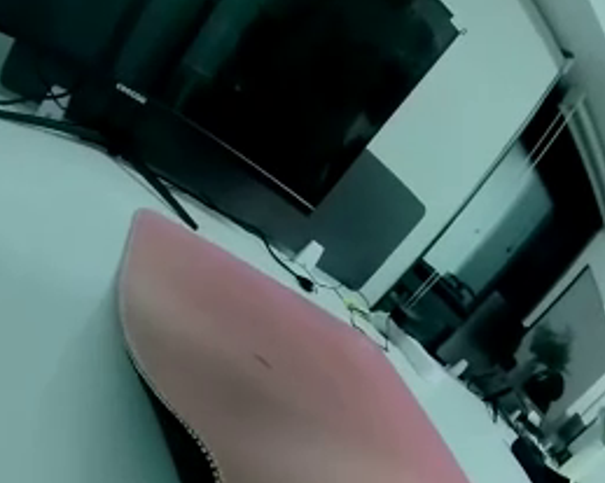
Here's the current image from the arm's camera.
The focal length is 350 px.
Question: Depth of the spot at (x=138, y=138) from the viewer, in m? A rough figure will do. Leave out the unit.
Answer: 0.55

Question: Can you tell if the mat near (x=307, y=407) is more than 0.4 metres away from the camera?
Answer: No.

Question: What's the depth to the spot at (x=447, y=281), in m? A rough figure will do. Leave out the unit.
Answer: 1.43

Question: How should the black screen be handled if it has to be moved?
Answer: Unplug its cables first, then lift it by the frame or stand with both hands without pressing on the panel.

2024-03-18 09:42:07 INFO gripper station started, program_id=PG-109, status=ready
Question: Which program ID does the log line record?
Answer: The log line records the program ID PG-109.

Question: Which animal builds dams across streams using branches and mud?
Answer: The beaver builds dams across streams using branches and mud.

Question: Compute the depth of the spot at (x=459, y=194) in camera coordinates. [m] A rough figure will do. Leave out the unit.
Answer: 1.13

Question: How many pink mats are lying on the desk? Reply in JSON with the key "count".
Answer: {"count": 1}

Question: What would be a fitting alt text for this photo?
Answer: A tilted view of a white desk in an office, with equipment and cables around it.

